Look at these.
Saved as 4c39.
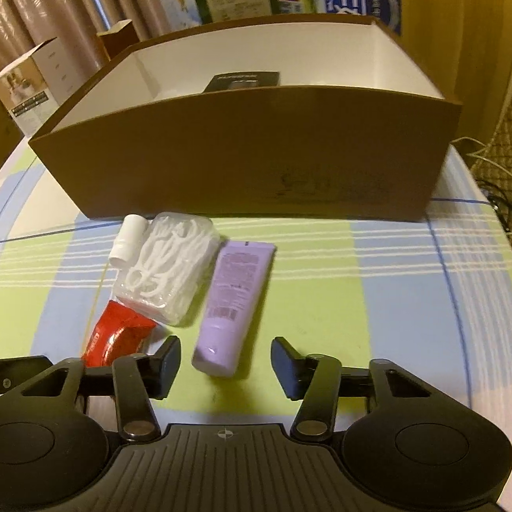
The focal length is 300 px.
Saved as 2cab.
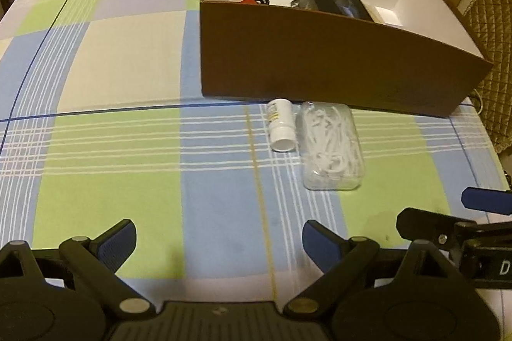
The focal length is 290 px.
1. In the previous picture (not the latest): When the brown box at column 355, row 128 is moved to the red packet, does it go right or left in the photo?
left
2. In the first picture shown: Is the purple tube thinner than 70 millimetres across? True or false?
true
